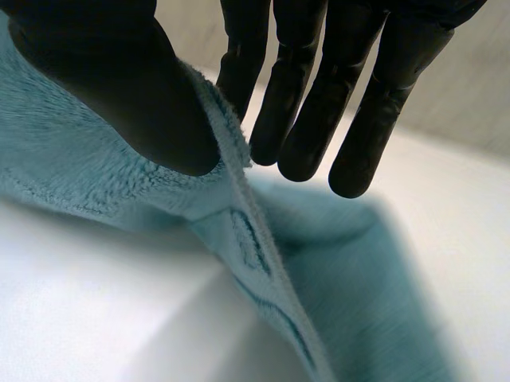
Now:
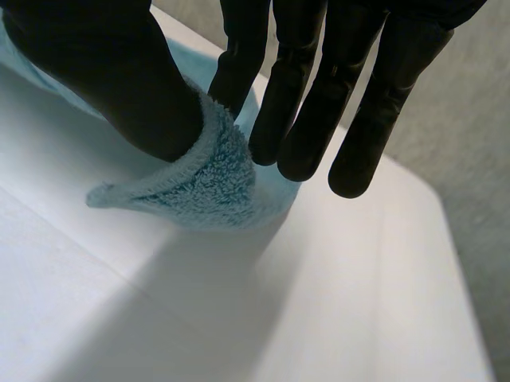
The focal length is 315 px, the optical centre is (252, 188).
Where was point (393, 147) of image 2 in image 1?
out of view
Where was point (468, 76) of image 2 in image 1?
out of view
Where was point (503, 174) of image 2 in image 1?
out of view
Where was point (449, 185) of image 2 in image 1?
out of view
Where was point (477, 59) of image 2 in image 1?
out of view
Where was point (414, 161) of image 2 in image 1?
out of view
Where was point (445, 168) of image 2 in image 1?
out of view
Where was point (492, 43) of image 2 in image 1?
out of view
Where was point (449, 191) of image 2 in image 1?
out of view
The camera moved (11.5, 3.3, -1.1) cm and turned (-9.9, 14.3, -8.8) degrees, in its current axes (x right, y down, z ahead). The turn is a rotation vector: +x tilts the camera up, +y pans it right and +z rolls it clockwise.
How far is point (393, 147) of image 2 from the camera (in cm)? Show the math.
Match in image 1: out of view, so can't triangulate
Depth by eye ≈ 62.5 cm
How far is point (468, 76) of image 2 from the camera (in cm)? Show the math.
Match in image 1: out of view, so can't triangulate
Depth by eye ≈ 53.1 cm
